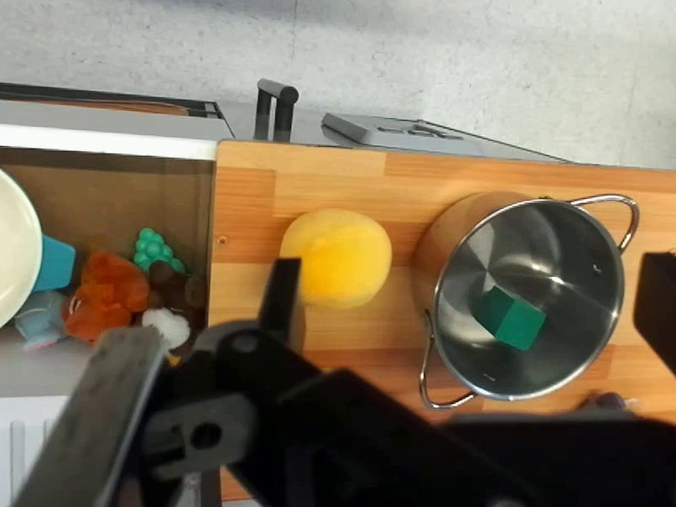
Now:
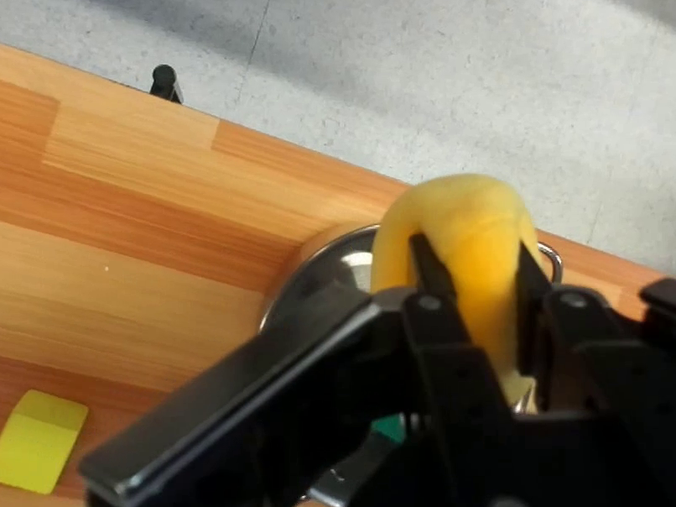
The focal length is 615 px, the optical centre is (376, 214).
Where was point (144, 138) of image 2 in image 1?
[337, 181]
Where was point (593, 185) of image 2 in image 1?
[627, 54]
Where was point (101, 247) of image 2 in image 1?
hidden
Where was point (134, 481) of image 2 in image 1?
on the gripper
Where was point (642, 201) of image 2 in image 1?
[674, 58]
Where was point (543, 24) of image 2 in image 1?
out of view
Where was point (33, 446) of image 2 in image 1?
hidden
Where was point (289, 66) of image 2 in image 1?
[331, 12]
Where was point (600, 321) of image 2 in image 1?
on the gripper
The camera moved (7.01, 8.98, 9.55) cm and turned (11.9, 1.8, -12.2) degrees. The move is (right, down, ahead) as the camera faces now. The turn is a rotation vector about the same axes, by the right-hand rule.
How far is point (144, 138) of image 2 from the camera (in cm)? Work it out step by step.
In image 1: (337, 181)
Lens distortion: small
With the camera's turn undone = (337, 181) rotated by (-11.9, -1.8, 12.2) degrees = (311, 299)
Parallax in x = 311 - 144 = 167 px
Pixels from centre = 311 - 376 = -65 px
Depth = (focal length × move right - pixels from centre × move ahead) / parallax = (615 × 7.01 - (-65) × 9.55) / 167 = (4311.15 - (-620.75)) / 167 = 4931.9 / 167 = 29.5 cm
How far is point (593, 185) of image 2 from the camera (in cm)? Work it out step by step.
In image 1: (627, 54)
Lens distortion: small
With the camera's turn undone = (627, 54) rotated by (-11.9, -1.8, 12.2) degrees = (613, 237)
Parallax in y = 237 - 185 = 52 px
Pixels from centre = 237 - 214 = 23 px
Depth = (focal length × move down - pixels from centre × move ahead) / parallax = (615 × 8.98 - 23 × 9.55) / 52 = (5522.7 - 219.65) / 52 = 5303.05 / 52 = 102.0 cm
